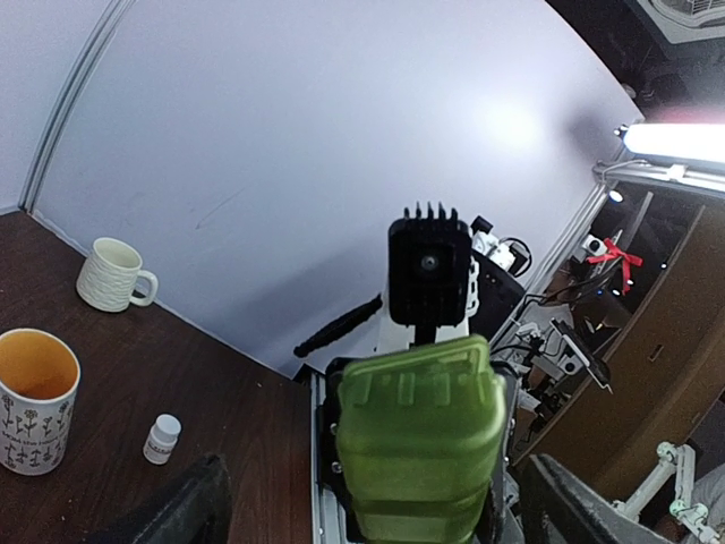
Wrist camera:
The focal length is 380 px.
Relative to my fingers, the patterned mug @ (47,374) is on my left.
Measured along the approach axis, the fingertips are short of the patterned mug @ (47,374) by 0.142 m.
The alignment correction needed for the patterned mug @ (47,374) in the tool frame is 0.317 m to the left and 0.104 m down.
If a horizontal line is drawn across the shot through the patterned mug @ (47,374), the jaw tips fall below it.
